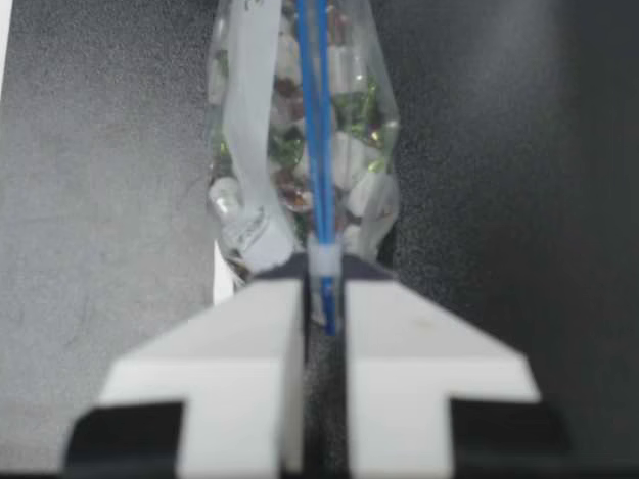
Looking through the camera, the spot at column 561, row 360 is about 11.4 inches away.
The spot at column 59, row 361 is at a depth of 10.6 inches.
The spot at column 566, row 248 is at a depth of 11.9 inches.
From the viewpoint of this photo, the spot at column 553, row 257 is 11.8 inches away.
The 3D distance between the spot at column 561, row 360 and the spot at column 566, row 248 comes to 2.0 inches.
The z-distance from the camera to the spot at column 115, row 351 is 10.7 inches.
